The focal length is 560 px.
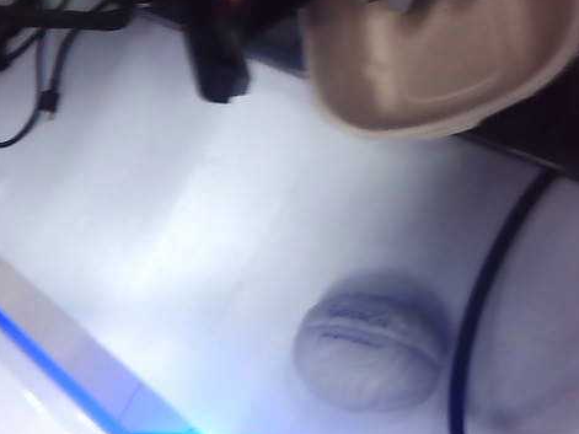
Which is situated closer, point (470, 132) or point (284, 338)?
point (470, 132)

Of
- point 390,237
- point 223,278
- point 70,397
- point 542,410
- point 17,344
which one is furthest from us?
point 17,344

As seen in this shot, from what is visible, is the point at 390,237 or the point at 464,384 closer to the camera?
the point at 464,384

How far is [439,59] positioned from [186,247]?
195 millimetres

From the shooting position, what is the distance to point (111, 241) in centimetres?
40.3

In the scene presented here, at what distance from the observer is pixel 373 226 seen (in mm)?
324

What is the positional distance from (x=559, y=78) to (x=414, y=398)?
163 millimetres

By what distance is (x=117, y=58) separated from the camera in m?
0.440

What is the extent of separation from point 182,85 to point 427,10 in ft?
0.616

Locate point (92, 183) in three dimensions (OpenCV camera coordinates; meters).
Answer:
(-0.151, -0.026, 0.423)

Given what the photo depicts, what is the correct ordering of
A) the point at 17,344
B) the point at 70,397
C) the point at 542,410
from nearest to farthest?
the point at 542,410 < the point at 70,397 < the point at 17,344

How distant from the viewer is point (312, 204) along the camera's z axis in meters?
0.342

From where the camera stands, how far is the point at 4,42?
19.61 inches

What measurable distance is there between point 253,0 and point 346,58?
8.8cm

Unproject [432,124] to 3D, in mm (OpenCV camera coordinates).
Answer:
(58, -37, 234)

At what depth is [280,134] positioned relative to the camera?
1.189ft

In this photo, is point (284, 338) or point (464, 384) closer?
point (464, 384)

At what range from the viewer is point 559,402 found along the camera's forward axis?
0.267m

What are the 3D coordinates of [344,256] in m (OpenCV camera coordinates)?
(0.032, 0.023, 0.326)

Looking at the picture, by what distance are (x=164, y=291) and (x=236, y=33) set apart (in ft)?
0.741

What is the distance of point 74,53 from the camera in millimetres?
462

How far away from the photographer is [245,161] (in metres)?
0.369
